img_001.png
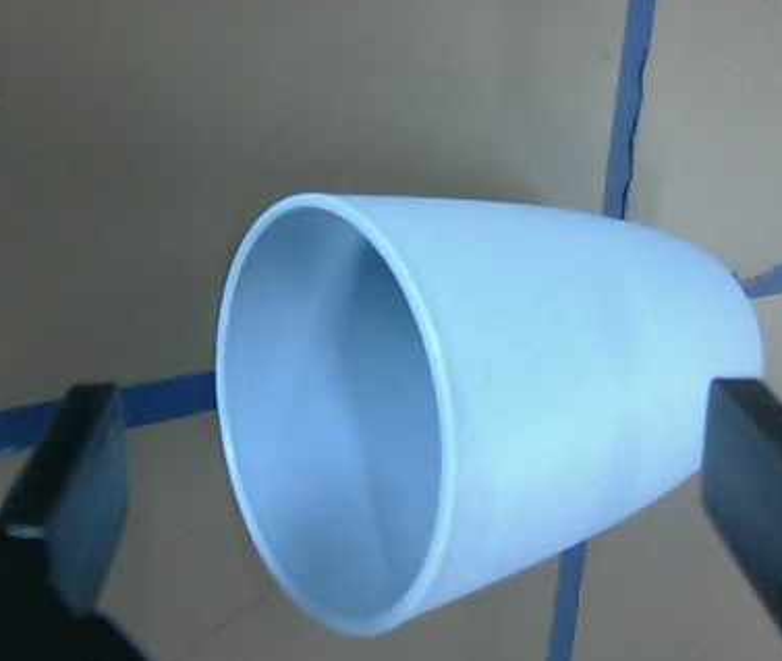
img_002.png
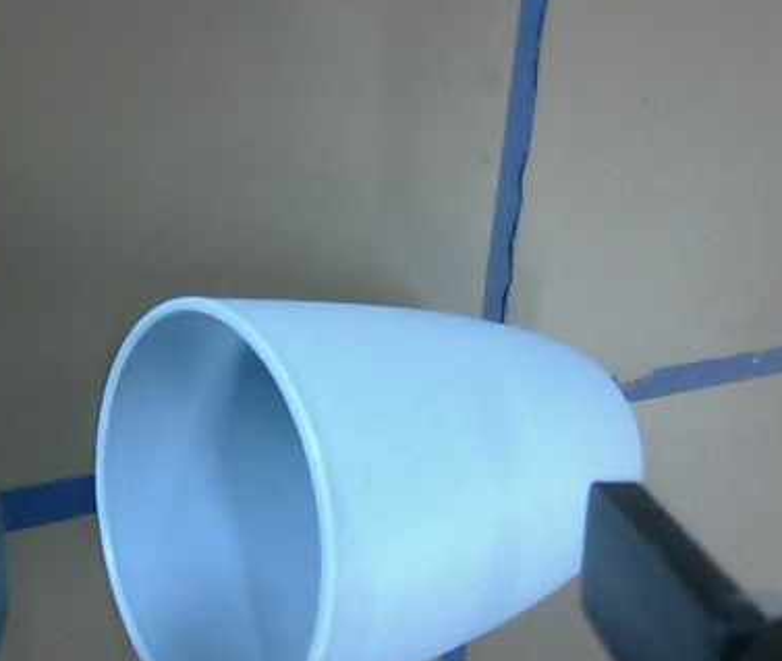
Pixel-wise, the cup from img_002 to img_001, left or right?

right

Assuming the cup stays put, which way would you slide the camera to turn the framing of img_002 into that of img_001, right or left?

left

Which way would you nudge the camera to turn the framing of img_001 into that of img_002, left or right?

right

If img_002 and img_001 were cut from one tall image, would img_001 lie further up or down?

down

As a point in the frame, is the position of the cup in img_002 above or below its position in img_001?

below

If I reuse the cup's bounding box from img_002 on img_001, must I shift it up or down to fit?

up

